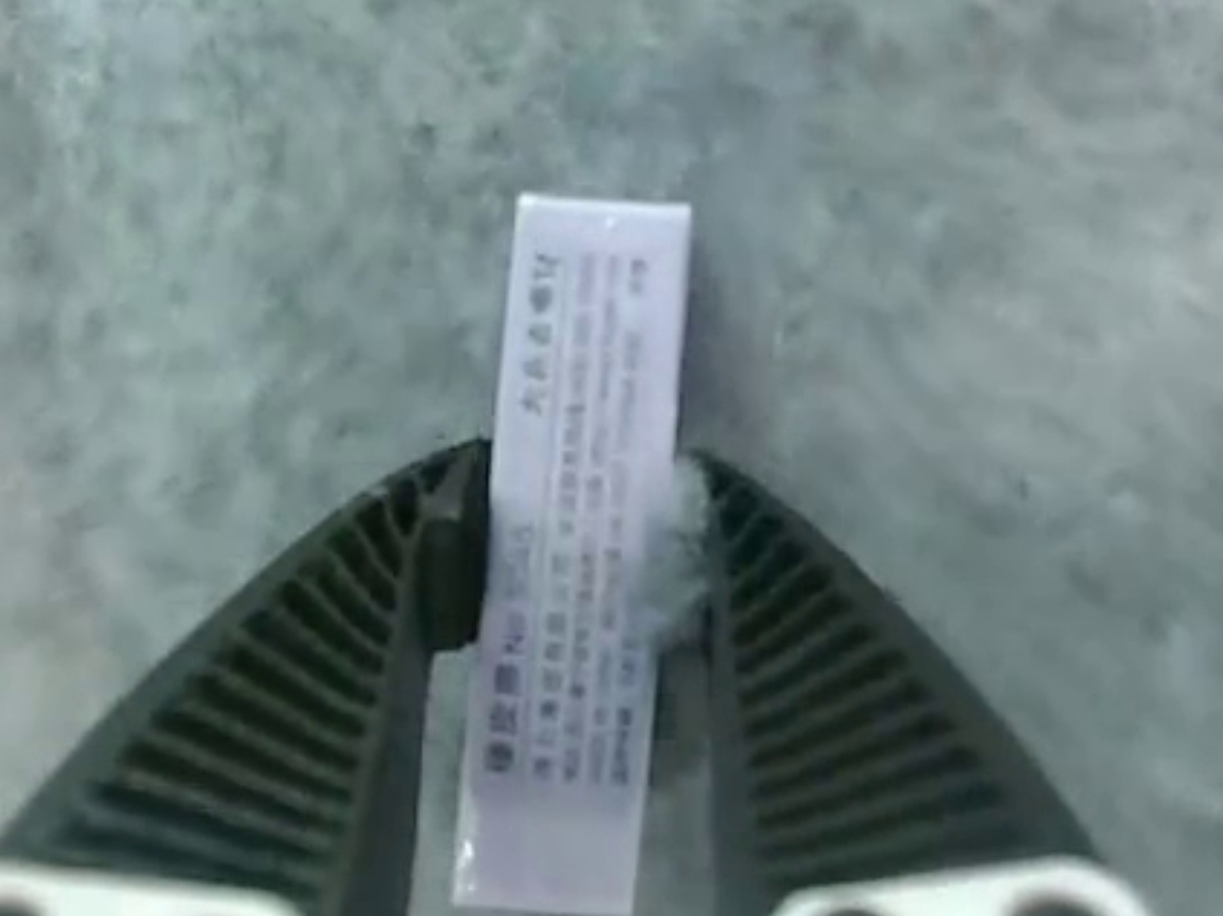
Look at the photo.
- narrow white label (x, y): (576, 553)
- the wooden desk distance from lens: can't see any wooden desk
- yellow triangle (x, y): yellow triangle not visible
